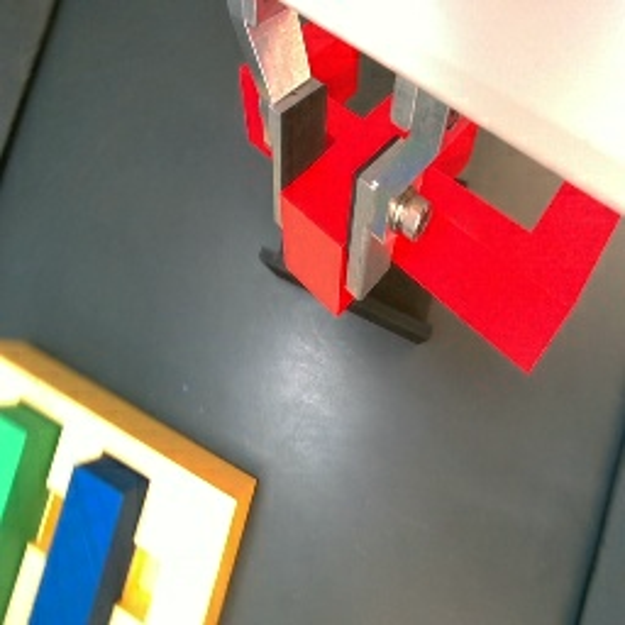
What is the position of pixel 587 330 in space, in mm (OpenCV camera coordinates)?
(206, 9, 276)

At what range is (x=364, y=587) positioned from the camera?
0.929ft

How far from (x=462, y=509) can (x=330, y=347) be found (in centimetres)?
13.1

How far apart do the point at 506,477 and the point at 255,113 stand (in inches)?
9.94

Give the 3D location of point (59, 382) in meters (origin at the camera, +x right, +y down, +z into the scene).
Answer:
(-0.188, 0.038, 0.290)

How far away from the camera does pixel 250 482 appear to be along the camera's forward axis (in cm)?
28.7

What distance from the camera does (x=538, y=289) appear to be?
133 millimetres

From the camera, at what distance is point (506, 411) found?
0.28 metres

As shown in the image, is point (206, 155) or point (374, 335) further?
point (206, 155)

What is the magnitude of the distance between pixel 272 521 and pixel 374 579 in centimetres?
8.3

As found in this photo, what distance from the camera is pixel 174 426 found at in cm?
31.4

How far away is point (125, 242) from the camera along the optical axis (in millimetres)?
334

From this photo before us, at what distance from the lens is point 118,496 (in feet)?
0.76

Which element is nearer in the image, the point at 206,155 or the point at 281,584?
the point at 281,584

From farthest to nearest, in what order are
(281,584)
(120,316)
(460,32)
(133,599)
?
(120,316)
(281,584)
(133,599)
(460,32)

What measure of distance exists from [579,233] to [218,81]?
0.29m

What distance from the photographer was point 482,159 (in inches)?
11.67

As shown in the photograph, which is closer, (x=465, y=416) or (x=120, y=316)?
(x=465, y=416)

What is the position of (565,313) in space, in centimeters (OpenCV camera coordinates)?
(8.9, 0.0, 13.0)

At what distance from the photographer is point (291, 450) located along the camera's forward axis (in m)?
0.30

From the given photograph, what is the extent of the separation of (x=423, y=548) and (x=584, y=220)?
0.21 meters

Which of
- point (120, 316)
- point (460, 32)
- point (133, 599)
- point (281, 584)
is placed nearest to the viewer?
point (460, 32)

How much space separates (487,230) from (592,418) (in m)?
0.20
